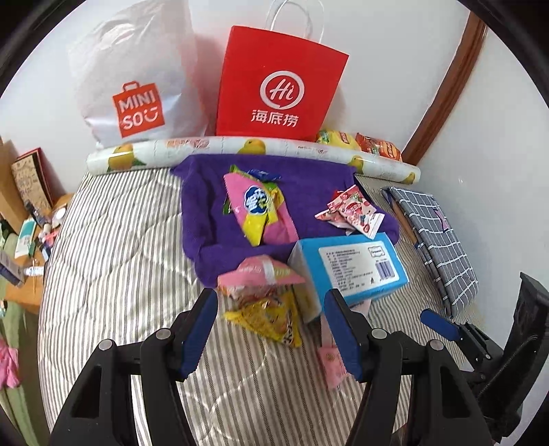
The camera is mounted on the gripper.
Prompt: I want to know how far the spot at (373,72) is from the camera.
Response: 38.5 cm.

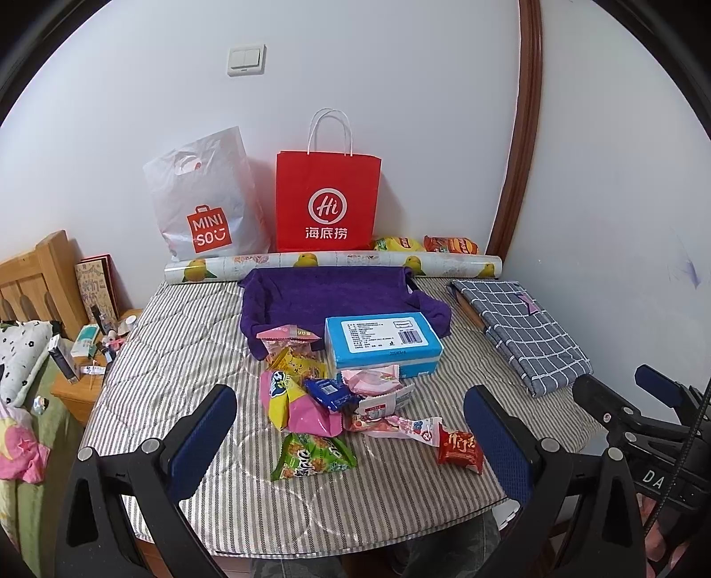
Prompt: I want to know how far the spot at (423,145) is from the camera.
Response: 61.9 cm.

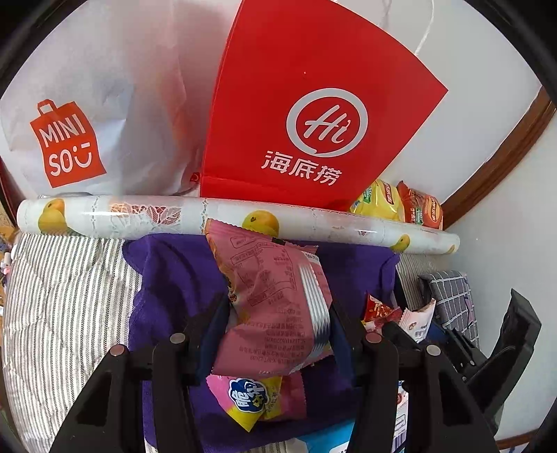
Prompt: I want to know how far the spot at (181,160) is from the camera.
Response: 22.3 cm.

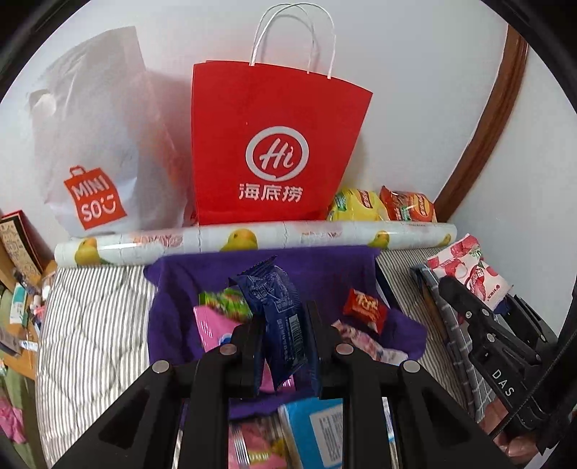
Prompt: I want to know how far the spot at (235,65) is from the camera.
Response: 17.1 cm.

